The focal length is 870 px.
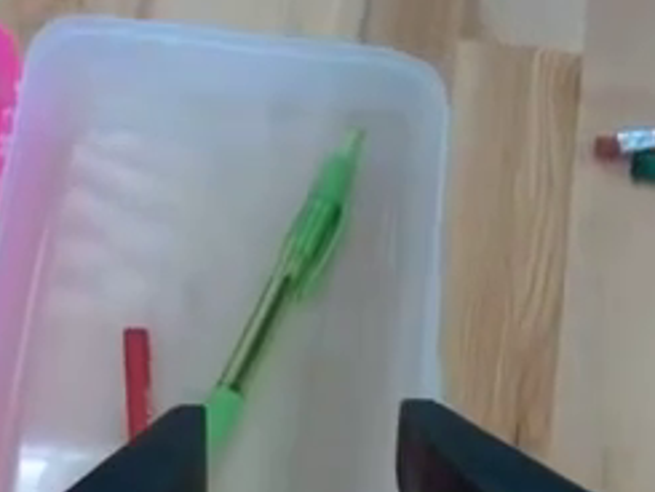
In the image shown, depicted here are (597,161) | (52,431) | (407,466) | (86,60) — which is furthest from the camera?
(597,161)

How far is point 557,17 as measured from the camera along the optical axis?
327mm

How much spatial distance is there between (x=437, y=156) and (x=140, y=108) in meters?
0.103

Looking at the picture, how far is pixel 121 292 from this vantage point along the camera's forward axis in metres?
0.275

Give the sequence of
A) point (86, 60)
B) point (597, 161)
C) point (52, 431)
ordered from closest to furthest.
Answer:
1. point (52, 431)
2. point (86, 60)
3. point (597, 161)

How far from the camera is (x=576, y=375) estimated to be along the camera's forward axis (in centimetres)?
28.3

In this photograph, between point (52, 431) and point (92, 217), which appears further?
point (92, 217)

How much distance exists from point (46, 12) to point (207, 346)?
5.56 inches

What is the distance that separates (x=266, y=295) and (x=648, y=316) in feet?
0.405

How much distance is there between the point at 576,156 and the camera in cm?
30.9

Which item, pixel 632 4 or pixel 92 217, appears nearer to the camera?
pixel 92 217

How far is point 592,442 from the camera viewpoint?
276 mm

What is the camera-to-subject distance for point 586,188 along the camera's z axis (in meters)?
0.305

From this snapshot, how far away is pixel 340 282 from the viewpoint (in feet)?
0.931

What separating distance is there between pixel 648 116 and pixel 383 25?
0.318ft

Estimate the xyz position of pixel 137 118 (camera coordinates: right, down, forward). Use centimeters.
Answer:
(-6.6, -4.3, 29.5)

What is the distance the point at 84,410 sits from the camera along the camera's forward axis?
10.29 inches

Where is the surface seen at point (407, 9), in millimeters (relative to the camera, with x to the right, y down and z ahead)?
(28, -85, 324)

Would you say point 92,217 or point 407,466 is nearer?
point 407,466

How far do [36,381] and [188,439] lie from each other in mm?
189

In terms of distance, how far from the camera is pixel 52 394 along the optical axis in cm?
26.1

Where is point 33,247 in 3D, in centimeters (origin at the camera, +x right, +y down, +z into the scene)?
(-9.4, 0.0, 26.8)

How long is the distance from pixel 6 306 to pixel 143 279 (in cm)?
4.5
